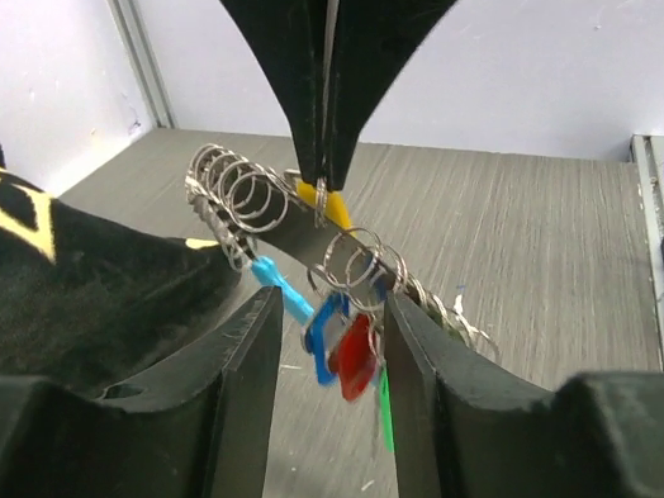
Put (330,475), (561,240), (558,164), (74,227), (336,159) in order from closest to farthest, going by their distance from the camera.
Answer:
(336,159)
(330,475)
(74,227)
(561,240)
(558,164)

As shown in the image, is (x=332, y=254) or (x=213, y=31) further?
(x=213, y=31)

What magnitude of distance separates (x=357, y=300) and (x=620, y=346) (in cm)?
29.5

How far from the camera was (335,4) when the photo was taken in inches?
3.74

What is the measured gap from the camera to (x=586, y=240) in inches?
18.66

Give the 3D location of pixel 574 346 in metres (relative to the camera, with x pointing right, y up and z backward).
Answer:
(0.187, -0.075, -0.380)

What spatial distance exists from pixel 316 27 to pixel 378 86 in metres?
0.024

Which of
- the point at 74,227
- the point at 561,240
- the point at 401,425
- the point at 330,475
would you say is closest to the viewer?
the point at 401,425

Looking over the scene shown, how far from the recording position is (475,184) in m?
0.574

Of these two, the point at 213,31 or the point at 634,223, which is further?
the point at 213,31

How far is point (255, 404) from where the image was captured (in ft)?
0.367

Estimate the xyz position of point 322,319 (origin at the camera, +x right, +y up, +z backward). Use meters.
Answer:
(-0.003, -0.026, -0.180)

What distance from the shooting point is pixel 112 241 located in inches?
14.56

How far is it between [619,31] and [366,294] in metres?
0.557

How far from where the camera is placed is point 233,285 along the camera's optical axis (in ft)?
1.503

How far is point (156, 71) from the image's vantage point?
2.673 feet

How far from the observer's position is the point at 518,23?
0.582 m

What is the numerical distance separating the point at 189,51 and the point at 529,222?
57.5cm

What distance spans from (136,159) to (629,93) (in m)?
0.670

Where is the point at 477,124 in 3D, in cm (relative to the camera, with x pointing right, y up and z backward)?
(19.9, 17.0, -67.5)

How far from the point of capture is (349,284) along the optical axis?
0.174 m

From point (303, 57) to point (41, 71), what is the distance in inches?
27.49

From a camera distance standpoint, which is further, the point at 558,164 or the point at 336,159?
the point at 558,164
